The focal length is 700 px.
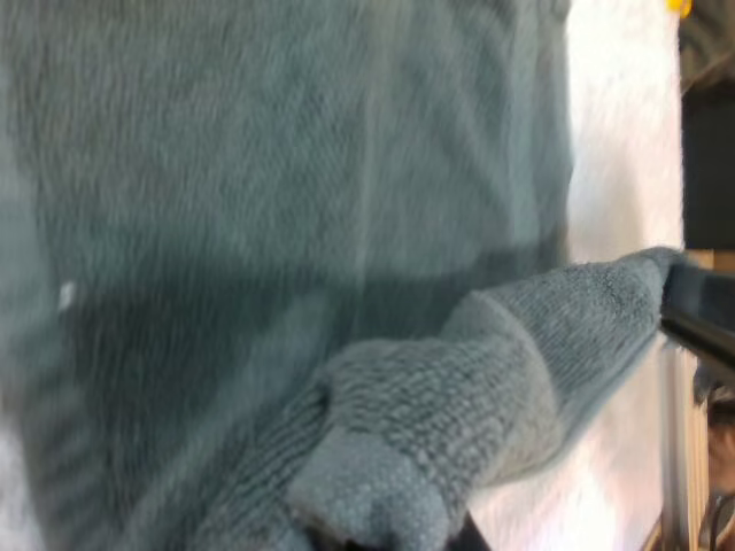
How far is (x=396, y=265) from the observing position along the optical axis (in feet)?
0.523

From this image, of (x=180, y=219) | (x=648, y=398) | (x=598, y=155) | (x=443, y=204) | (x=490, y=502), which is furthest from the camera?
(x=648, y=398)

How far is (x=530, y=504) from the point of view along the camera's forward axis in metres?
0.348

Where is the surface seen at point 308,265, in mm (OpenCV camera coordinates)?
(-14, -4, 132)

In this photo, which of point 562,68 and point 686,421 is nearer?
point 562,68

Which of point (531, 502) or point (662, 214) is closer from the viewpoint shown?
point (531, 502)

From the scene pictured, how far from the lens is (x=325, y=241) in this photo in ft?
0.447

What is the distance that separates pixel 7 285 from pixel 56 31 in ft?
0.205

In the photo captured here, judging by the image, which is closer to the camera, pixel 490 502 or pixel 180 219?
pixel 180 219

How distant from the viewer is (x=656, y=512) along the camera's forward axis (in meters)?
0.573

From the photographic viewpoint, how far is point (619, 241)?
1.536 ft

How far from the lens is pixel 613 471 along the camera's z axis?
47.1 cm

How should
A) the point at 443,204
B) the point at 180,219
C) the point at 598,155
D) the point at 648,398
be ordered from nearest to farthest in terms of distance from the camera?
1. the point at 180,219
2. the point at 443,204
3. the point at 598,155
4. the point at 648,398

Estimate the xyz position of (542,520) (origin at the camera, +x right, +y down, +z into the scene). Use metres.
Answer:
(0.082, 0.120, 0.363)

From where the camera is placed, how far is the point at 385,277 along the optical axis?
0.509ft

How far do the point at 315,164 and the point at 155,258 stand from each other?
4.0 centimetres

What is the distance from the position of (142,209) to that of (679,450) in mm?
543

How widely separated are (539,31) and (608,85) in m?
0.125

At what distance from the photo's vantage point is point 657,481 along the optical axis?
0.576 m

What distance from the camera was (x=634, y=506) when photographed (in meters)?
0.515

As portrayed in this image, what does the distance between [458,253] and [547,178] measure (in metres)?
0.094

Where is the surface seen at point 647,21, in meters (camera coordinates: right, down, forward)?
(0.195, -0.197, 0.520)

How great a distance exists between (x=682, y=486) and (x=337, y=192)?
510 millimetres
